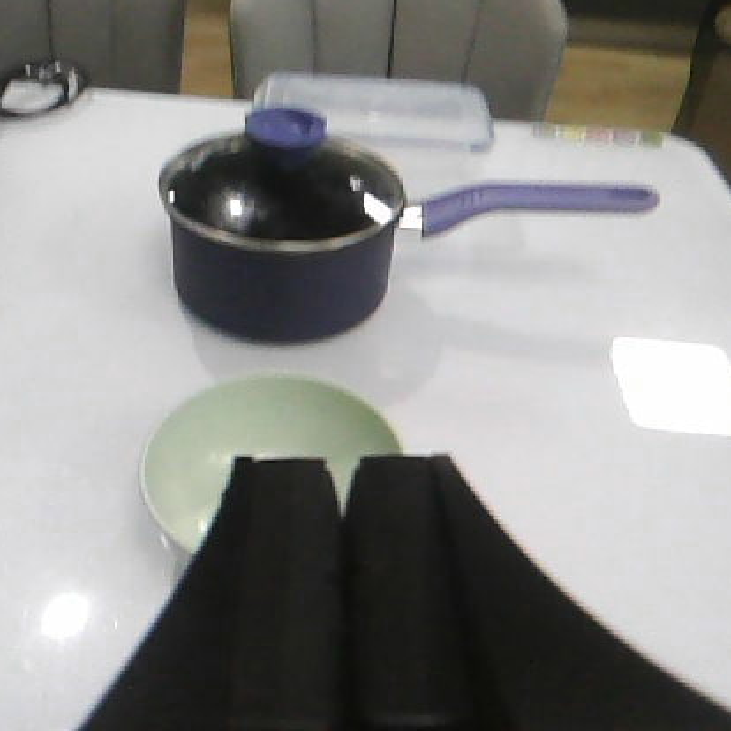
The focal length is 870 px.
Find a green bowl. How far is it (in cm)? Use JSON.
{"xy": [258, 417], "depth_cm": 50.4}
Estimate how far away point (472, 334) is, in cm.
63.6
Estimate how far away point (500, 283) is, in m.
0.693
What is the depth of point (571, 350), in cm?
62.9
